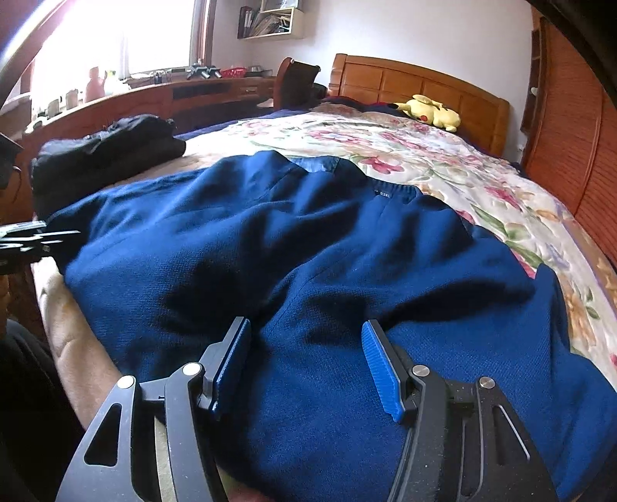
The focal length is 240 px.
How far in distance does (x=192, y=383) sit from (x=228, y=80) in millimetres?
1771

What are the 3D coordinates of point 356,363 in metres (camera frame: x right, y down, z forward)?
(0.028, 0.056, 0.125)

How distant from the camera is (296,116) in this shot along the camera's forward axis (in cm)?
100.2

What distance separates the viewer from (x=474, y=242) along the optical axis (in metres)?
0.223

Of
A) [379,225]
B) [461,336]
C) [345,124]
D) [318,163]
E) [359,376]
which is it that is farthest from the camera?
[345,124]

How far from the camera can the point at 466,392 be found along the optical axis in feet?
0.203

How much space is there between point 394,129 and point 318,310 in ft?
4.348

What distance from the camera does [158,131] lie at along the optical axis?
388 mm

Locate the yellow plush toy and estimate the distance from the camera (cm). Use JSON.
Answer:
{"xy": [432, 110], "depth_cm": 117.0}

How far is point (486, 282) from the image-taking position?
0.539 ft

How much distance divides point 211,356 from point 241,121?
0.987m

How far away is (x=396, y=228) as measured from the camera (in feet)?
0.761

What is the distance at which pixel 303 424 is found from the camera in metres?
0.093

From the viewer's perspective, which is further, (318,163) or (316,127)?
(316,127)

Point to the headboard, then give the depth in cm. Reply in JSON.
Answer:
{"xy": [417, 83], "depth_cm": 124.4}

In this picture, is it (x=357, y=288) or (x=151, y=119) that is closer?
(x=357, y=288)

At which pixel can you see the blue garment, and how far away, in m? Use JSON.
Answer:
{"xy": [309, 251], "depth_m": 0.203}

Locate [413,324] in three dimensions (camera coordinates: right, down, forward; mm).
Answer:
(75, 43, 152)

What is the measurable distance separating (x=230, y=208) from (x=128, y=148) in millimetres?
357

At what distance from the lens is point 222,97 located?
48.94 inches
